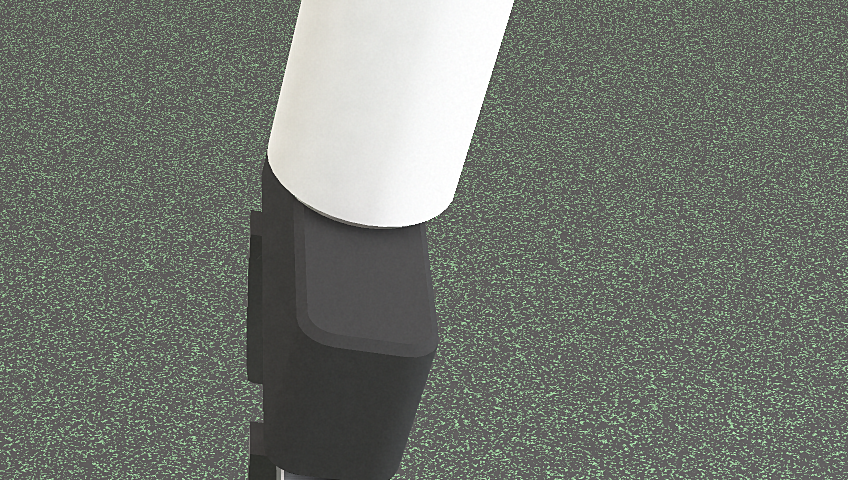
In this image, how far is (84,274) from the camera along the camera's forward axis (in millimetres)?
1500

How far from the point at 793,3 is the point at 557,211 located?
0.74 metres

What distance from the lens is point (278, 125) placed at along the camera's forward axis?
0.40 m

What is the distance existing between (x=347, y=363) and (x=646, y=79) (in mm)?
1625

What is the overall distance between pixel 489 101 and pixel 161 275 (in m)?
0.52

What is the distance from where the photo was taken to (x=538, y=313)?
4.705 feet

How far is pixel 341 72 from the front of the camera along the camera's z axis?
0.38m

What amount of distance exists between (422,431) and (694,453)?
0.18m

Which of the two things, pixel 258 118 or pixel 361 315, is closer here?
pixel 361 315

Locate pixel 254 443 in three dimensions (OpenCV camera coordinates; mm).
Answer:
(-37, 45, 409)

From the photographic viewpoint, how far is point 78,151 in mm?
1764

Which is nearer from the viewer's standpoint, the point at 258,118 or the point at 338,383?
the point at 338,383

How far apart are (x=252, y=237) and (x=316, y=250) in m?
0.08

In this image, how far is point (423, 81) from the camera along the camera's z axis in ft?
1.24

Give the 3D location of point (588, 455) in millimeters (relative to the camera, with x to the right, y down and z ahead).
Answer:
(108, 142, 1231)

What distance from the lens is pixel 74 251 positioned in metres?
1.54

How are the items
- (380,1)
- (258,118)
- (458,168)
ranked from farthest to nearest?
(258,118) → (458,168) → (380,1)

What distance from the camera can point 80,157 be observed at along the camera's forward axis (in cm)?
174.9

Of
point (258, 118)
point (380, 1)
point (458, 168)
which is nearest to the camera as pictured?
point (380, 1)

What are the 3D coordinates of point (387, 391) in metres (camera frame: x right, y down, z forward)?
(-0.007, 0.031, 0.381)

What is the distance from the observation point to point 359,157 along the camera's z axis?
1.278ft

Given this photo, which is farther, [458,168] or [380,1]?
[458,168]

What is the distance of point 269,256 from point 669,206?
122.9 cm
